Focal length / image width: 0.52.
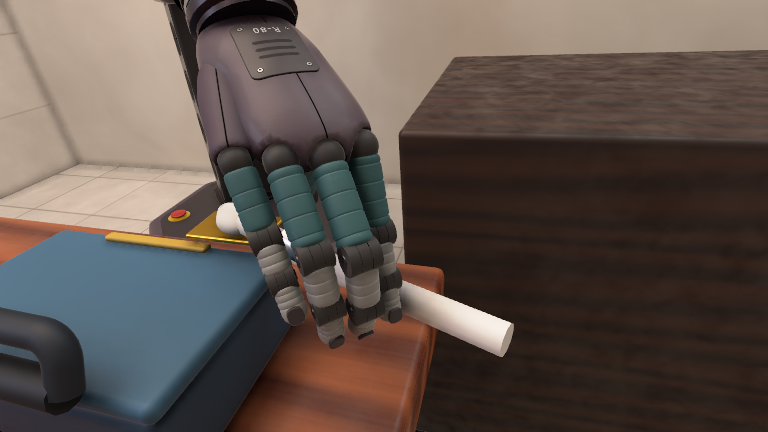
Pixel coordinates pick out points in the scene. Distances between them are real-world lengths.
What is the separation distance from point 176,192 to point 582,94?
1585mm

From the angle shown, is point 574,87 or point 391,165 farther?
point 391,165

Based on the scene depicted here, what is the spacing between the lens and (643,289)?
466mm

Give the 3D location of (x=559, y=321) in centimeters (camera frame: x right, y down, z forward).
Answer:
(22.3, 13.4, 52.0)

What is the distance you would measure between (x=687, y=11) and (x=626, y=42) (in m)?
0.150

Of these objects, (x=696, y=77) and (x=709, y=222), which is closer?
(x=709, y=222)

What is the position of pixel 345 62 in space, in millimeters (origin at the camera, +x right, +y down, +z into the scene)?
(-133, -530, 1414)

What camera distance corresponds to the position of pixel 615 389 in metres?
0.551

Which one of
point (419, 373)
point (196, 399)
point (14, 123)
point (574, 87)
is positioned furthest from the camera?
point (14, 123)

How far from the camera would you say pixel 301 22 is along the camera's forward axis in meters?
1.386

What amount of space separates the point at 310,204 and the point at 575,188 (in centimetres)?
34.2

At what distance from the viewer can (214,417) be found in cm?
24.9

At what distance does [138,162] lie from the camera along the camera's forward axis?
1918 mm

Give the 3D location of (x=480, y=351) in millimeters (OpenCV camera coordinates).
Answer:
(138, 193, 584)

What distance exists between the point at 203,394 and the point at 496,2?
1.286 m

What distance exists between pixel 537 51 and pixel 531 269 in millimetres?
975

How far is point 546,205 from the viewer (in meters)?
0.447

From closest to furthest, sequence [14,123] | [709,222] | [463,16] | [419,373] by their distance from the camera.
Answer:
[419,373]
[709,222]
[463,16]
[14,123]

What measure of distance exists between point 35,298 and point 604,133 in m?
0.492

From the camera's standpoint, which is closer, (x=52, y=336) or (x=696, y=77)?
(x=52, y=336)

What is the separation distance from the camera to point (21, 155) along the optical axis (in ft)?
5.855

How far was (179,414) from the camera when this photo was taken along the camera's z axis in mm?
220

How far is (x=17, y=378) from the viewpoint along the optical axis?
19.2cm
